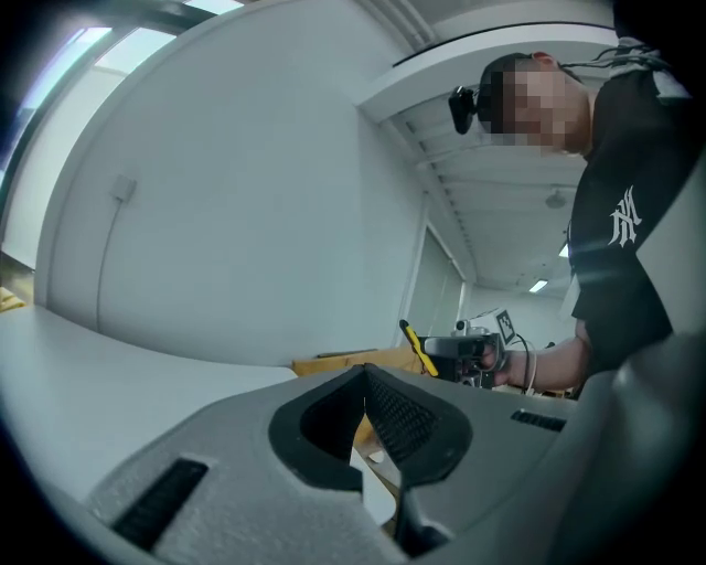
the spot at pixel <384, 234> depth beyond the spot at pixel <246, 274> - 22.5 in
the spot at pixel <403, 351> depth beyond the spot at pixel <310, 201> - 30.6 in
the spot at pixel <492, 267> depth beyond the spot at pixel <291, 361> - 83.3 in
